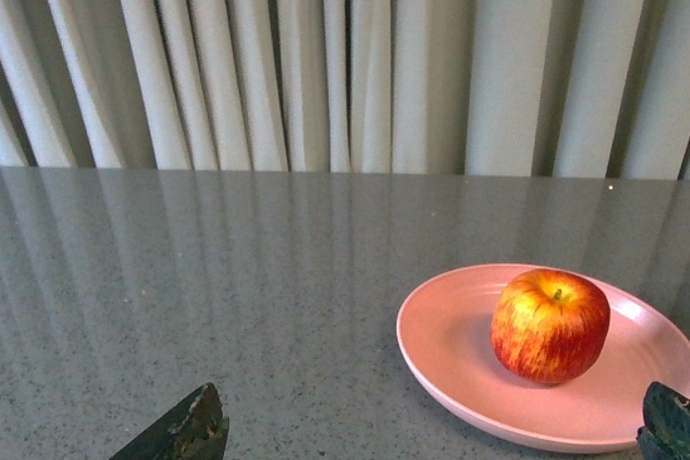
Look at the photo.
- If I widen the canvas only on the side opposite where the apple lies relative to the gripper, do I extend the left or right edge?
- left
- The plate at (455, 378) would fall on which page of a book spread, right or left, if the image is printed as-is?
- right
